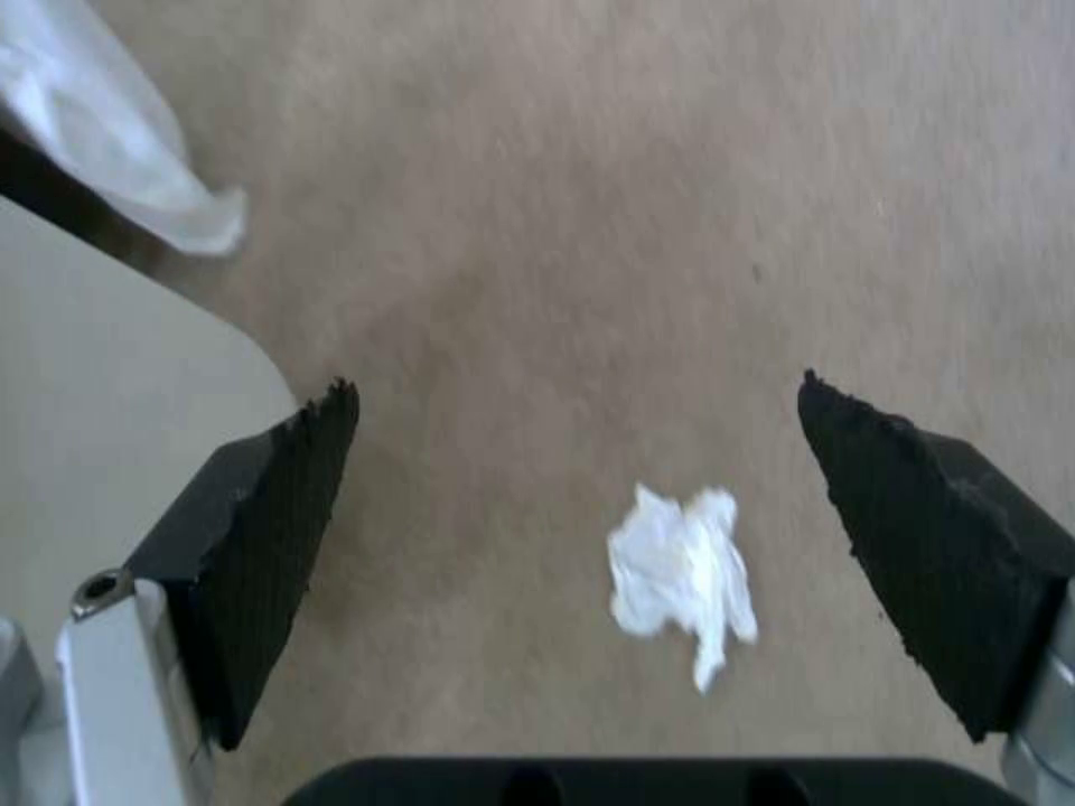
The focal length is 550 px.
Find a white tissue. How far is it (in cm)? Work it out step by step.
Pixel: (673, 558)
Endpoints: (612, 599), (746, 575)
Size in the image = √((746 - 612)² + (599 - 575)²) = 136 px
Physical size ≈ 10.0 cm
Depth = focal length · physical size / size in the image = 550 · 10.0 / 136 = 40.4 cm
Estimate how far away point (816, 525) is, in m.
0.413
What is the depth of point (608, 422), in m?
0.463
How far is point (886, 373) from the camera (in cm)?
40.9
